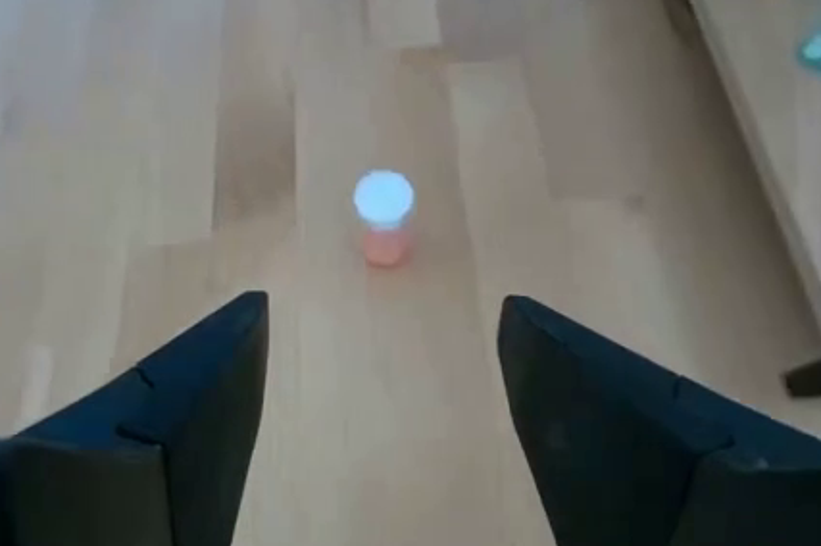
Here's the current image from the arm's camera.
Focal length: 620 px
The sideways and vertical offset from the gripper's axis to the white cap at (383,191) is 13 mm right and 28 mm down.
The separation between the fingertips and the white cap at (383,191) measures 171 mm.
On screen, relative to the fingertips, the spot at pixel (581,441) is lower.
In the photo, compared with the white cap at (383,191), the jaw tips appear lower.
